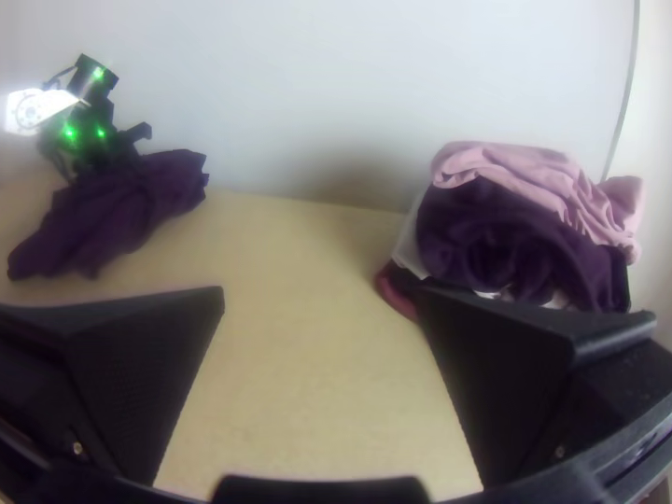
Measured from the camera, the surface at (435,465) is 8.8 in away.
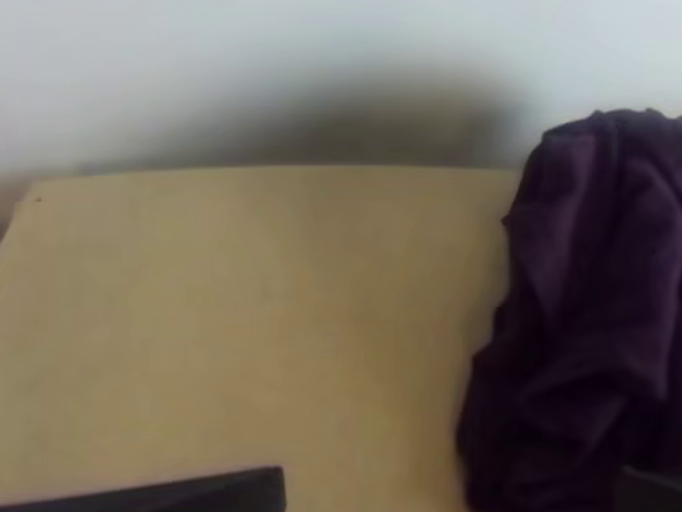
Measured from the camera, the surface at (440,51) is 20.0 in away.
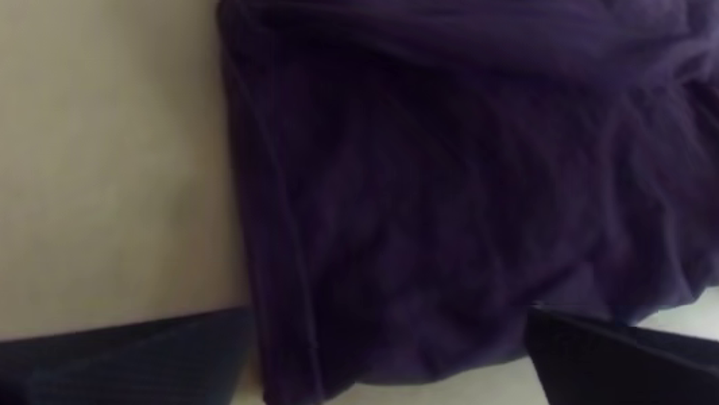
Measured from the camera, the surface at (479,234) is 7.5 in away.
